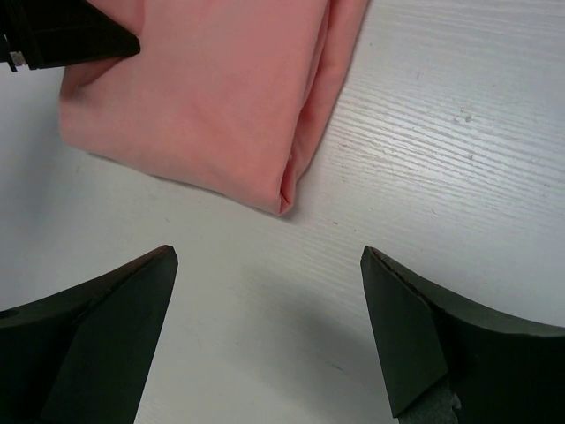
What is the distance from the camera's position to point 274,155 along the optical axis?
0.701 feet

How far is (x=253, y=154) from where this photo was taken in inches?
8.62

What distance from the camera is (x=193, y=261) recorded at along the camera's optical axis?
0.921ft

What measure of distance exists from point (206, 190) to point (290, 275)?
0.10m

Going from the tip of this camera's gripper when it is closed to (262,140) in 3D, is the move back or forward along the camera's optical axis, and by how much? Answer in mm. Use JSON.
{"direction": "forward", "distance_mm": 68}

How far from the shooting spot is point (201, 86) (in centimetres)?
24.3

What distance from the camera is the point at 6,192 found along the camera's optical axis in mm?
389

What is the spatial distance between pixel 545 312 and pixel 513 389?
167mm

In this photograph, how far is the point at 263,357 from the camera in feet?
0.83

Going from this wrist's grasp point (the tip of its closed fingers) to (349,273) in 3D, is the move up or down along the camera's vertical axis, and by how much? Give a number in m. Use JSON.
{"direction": "down", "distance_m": 0.021}

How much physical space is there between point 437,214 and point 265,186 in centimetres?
10.6

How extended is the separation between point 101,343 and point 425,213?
185 millimetres

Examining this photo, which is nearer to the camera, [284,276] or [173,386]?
[284,276]

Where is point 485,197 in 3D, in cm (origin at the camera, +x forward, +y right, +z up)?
(19.8, 11.7, 1.1)

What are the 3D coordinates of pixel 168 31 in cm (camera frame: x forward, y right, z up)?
(26.7, -8.9, 14.5)

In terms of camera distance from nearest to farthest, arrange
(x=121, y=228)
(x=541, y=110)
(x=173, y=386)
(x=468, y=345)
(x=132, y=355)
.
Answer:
1. (x=468, y=345)
2. (x=132, y=355)
3. (x=541, y=110)
4. (x=173, y=386)
5. (x=121, y=228)

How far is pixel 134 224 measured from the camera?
12.11 inches

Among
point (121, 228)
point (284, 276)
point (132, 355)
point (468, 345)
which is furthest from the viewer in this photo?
point (121, 228)

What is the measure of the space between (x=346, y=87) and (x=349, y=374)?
191 millimetres

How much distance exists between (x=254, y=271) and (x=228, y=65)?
0.15m

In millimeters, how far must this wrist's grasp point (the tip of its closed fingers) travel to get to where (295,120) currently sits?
97

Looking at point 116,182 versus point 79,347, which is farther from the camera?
point 116,182

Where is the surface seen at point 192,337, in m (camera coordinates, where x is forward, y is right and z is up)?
(0.281, -0.074, -0.098)

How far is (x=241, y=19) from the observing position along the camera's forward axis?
9.20 inches

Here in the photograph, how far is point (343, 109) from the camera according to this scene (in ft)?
0.76

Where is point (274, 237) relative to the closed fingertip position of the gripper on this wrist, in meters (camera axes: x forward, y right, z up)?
(0.102, 0.000, 0.002)

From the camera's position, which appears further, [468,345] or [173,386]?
[173,386]
